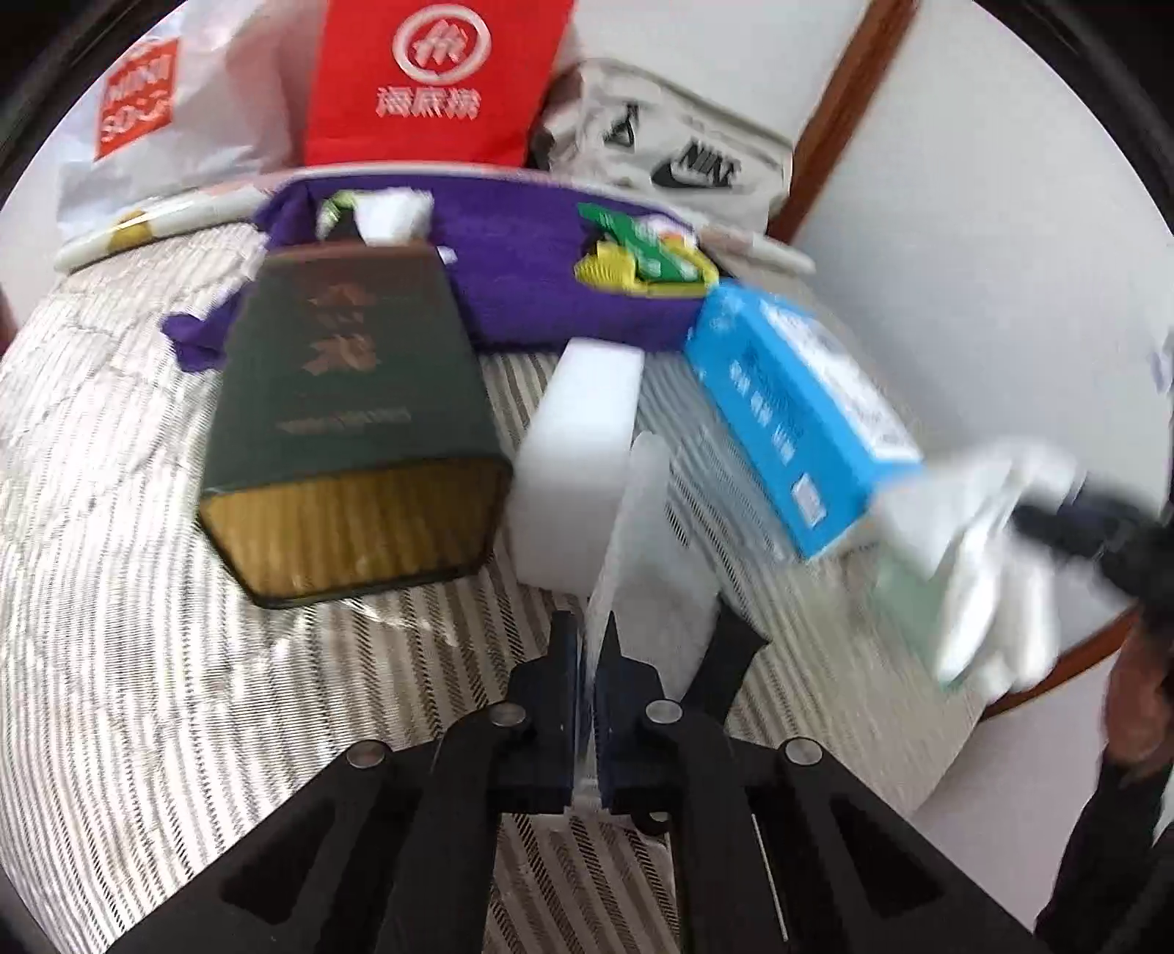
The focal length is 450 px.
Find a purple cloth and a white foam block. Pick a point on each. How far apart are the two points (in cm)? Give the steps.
Purple cloth: pixel (515, 236), depth: about 29.8 cm
White foam block: pixel (572, 455), depth: about 11.9 cm
Offset across the image: about 20.1 cm
Depth offset = 29.8 - 11.9 = 17.9 cm
Total distance = sqrt(offset across the image^2 + depth offset^2) = sqrt(20.1^2 + 17.9^2) = 26.9 cm
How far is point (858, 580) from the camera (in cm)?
21.1
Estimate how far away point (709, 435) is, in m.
0.23
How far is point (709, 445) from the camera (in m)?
0.23
